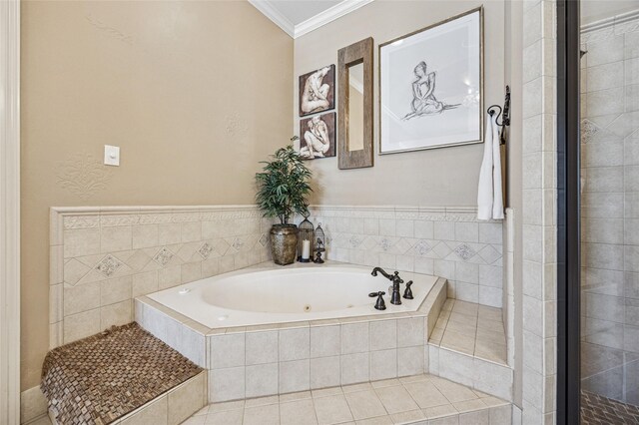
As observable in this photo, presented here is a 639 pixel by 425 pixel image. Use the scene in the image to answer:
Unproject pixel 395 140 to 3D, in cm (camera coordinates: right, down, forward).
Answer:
(65, -62, 222)

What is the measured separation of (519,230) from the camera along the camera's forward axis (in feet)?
3.53

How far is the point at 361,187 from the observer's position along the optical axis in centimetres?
243

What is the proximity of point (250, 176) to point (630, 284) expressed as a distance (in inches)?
93.4

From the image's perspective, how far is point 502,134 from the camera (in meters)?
1.59

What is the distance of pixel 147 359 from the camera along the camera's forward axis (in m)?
1.22

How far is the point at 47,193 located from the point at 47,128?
1.05ft

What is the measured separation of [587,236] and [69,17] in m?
2.59

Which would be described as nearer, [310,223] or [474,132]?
[474,132]

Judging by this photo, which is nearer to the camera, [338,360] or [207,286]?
[338,360]

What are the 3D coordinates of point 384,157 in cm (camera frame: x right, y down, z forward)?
(57, -49, 229)

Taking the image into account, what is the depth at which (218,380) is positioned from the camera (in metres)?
1.17

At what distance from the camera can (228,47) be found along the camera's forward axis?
2.17 metres

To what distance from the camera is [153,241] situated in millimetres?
1698

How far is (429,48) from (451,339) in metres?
2.09

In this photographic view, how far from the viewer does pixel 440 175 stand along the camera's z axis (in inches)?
80.2

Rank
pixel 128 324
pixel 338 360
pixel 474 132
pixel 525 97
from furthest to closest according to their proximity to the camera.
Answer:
pixel 474 132 → pixel 128 324 → pixel 338 360 → pixel 525 97

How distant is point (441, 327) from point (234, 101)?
7.45 feet

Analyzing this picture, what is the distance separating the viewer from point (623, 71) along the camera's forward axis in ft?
3.36

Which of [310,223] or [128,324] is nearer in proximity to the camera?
[128,324]

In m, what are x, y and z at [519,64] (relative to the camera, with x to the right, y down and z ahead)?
(0.82, -0.61, 1.07)

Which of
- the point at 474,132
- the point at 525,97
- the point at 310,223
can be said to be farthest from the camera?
the point at 310,223

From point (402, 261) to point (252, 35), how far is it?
95.2 inches
